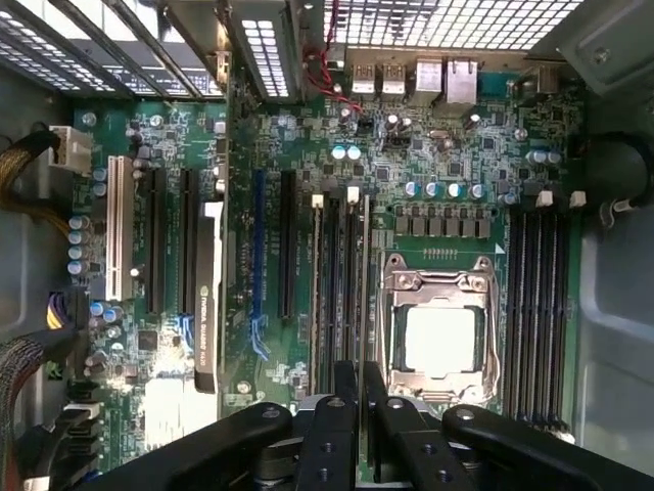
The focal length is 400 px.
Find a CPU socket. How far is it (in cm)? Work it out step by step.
Position in the image: (439, 322)
Edges: (440, 271), (440, 402)
Size in the image = 402 − 271 = 131 px
Actual size ≈ 8.2 cm
Distance from the camera = focal length × actual size ÷ size in the image = 400 × 8.2 ÷ 131 = 25.0 cm
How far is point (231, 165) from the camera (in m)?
0.18
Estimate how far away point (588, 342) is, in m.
0.25
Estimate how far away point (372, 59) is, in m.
0.23
